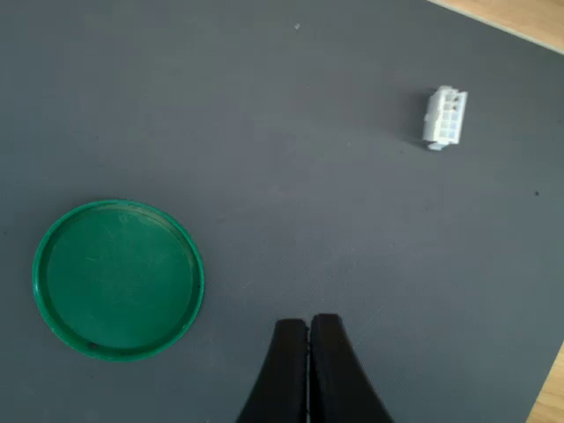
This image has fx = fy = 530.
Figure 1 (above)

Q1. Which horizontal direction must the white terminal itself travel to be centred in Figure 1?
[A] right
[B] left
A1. B

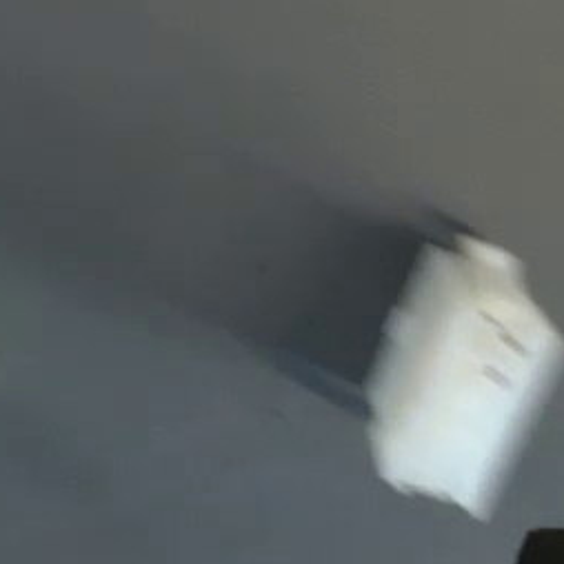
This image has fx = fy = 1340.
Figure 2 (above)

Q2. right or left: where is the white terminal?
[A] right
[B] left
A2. A

